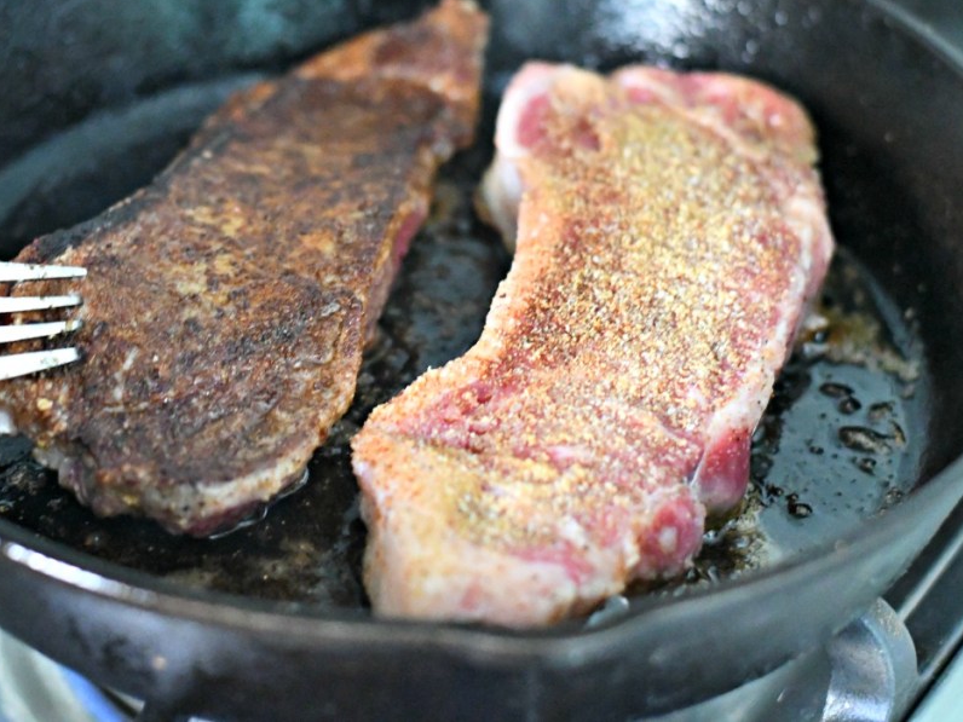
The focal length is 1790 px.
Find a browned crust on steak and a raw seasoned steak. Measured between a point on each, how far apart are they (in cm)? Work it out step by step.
Browned crust on steak: at (247, 278), depth ~ 46.6 cm
Raw seasoned steak: at (601, 347), depth ~ 44.4 cm
Gap in the image plane ~ 9.1 cm
Depth gap = 46.6 - 44.4 = 2.2 cm
Total distance = sqrt(gap in the image plane**2 + depth gap**2) = sqrt(9.1**2 + 2.2**2) = 9.4 cm
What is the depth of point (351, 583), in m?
0.42
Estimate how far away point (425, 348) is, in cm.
48.4
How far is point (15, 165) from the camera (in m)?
0.56
